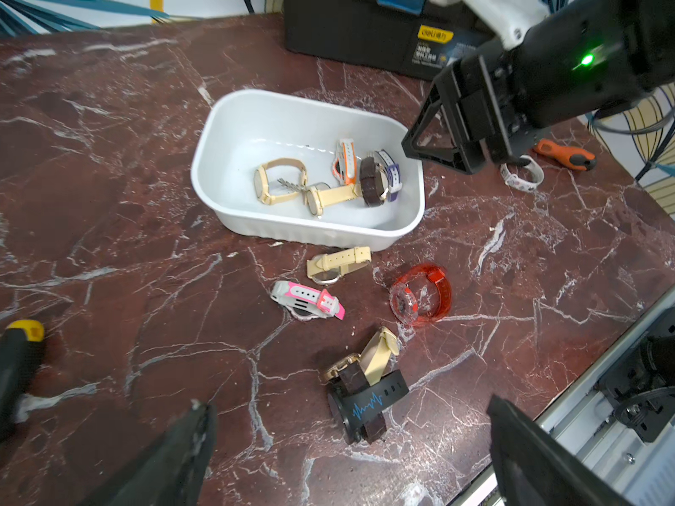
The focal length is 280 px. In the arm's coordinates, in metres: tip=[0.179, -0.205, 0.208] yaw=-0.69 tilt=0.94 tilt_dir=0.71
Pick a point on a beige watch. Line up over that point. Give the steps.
Beige watch: at (328, 267)
Where the gripper would land: (304, 403)
Offset right in the image ≈ 0.015 m
Offset up in the image ≈ 0.122 m
Image right, in the arm's axes = (cos(yaw), sin(yaw)) = (cos(-0.69), sin(-0.69)) = (0.771, -0.637)
Image up, in the arm's axes = (-sin(yaw), cos(yaw)) = (0.637, 0.771)
Move = offset right * image right + offset up * image up = 0.015 * (0.771, -0.637) + 0.122 * (0.637, 0.771) = (0.089, 0.085) m
Target = tip + move = (0.179, -0.205) + (0.089, 0.085) = (0.268, -0.120) m
Length of the move = sqrt(0.089^2 + 0.085^2) = 0.123 m
Already lined up (within 0.02 m)? 0.123 >= 0.02, so no
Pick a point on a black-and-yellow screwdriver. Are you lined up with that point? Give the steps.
Black-and-yellow screwdriver: at (18, 353)
Where the gripper would land: (304, 403)
Offset right in the image ≈ -0.235 m
Offset up in the image ≈ 0.035 m
Image right, in the arm's axes = (cos(yaw), sin(yaw)) = (cos(-0.69), sin(-0.69)) = (0.771, -0.637)
Image up, in the arm's axes = (-sin(yaw), cos(yaw)) = (0.637, 0.771)
Move = offset right * image right + offset up * image up = -0.235 * (0.771, -0.637) + 0.035 * (0.637, 0.771) = (-0.159, 0.177) m
Target = tip + move = (0.179, -0.205) + (-0.159, 0.177) = (0.020, -0.028) m
Length of the move = sqrt((-0.159)^2 + 0.177^2) = 0.238 m
Lined up (within 0.02 m)? 0.238 >= 0.02, so no
